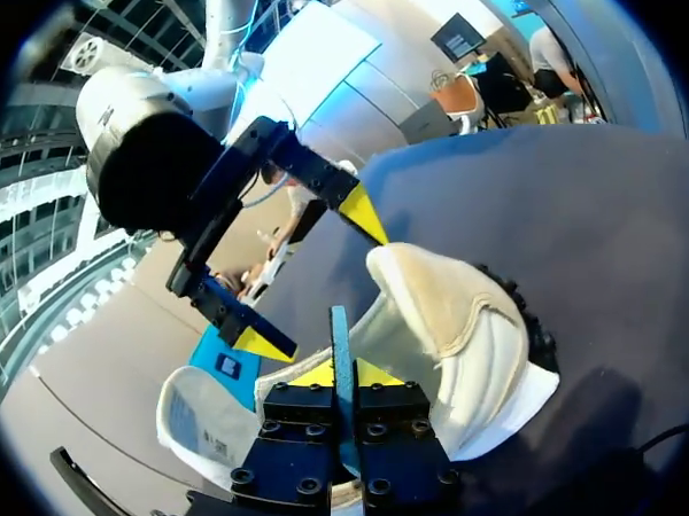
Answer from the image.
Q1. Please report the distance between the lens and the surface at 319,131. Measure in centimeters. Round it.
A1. I'd say 180cm.

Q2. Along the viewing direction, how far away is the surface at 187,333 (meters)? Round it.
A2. Somewhere near 1.93m.

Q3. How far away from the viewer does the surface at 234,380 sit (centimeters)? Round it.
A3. Its depth is about 40cm.

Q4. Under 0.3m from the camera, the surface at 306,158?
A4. yes

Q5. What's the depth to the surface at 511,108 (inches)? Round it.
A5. I'd say 59in.

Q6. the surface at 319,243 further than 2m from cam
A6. no

